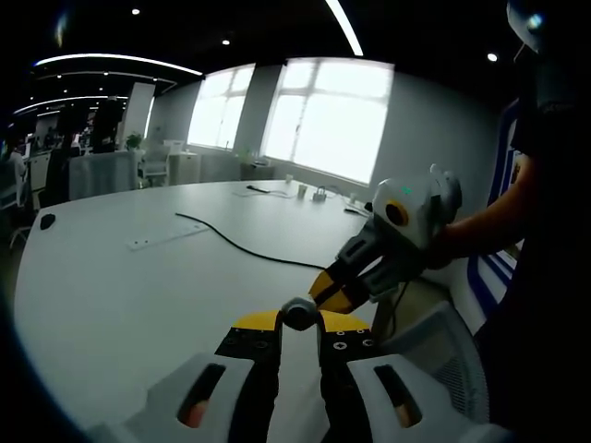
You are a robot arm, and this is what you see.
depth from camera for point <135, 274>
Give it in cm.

31.6 cm

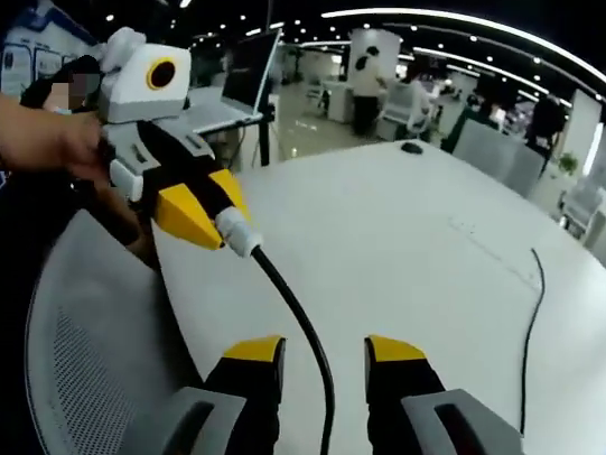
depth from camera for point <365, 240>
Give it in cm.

43.1 cm

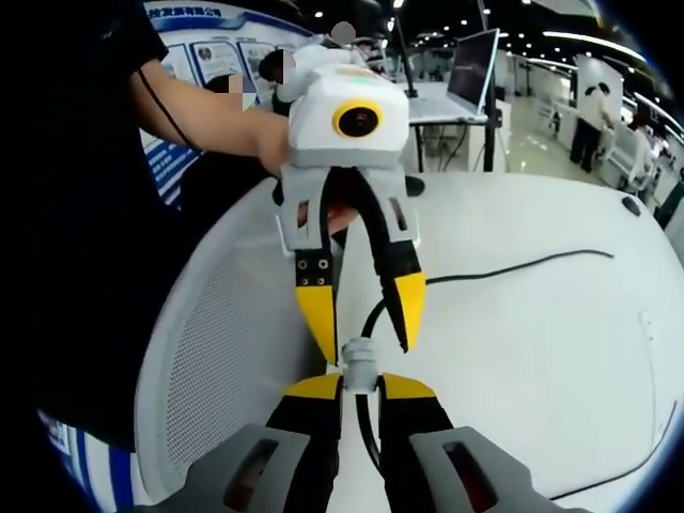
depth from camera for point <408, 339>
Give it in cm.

13.5 cm

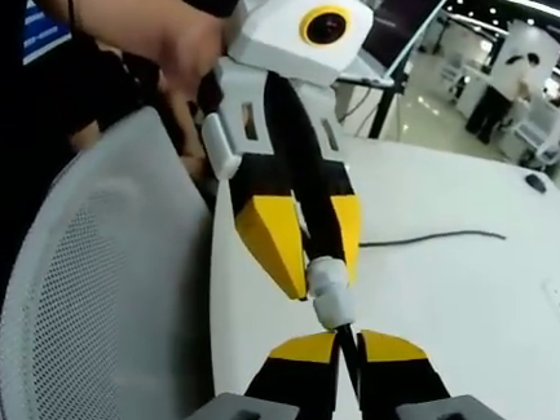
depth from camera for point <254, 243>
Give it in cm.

12.4 cm

